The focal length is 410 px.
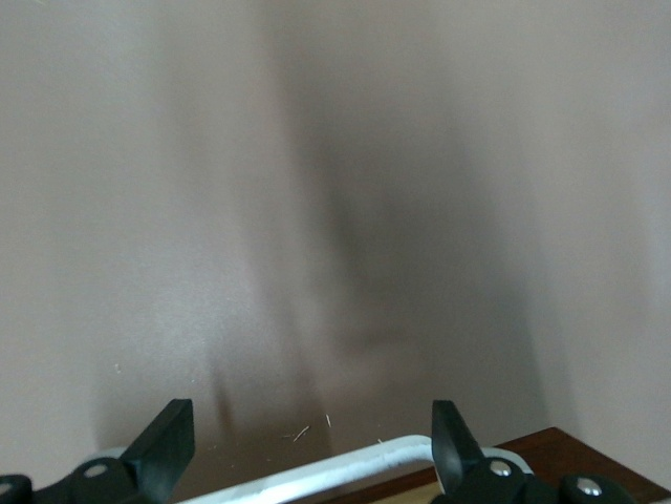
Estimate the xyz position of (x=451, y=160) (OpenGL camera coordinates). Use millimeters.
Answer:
(96, 82, -345)

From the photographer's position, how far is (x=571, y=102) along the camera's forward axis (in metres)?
0.36

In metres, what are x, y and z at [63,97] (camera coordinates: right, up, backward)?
(-0.207, 0.120, -0.303)

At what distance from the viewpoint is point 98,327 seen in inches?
12.04

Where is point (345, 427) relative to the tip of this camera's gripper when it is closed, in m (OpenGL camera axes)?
(0.016, -0.078, -0.167)

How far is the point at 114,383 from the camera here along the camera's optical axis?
307 mm

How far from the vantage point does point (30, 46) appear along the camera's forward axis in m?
0.30

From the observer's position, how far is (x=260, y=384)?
0.32 m

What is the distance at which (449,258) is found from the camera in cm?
34.4

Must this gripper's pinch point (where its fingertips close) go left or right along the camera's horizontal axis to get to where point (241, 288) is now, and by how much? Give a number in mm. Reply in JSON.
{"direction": "left", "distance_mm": 66}

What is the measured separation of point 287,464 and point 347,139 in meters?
0.27

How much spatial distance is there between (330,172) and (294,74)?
0.09m

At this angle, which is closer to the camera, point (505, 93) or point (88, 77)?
point (88, 77)

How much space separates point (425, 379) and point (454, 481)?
230 mm

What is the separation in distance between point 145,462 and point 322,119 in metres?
0.28

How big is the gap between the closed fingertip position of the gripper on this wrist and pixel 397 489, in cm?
6.6

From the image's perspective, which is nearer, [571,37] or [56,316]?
[56,316]

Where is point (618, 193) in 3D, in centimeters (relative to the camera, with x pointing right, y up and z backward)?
(25.3, 5.7, -36.5)

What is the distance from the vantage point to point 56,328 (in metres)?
0.30

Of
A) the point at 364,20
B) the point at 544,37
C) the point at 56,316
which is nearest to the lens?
the point at 56,316

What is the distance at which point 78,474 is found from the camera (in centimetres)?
10.4

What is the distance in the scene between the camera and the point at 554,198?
0.36 m

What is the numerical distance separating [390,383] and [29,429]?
276 millimetres

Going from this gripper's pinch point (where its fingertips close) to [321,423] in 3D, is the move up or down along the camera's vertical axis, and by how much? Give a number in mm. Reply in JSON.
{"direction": "down", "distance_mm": 73}

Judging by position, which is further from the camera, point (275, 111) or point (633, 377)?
point (633, 377)

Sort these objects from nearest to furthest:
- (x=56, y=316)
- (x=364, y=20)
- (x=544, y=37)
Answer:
1. (x=56, y=316)
2. (x=364, y=20)
3. (x=544, y=37)

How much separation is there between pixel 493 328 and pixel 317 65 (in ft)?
0.87
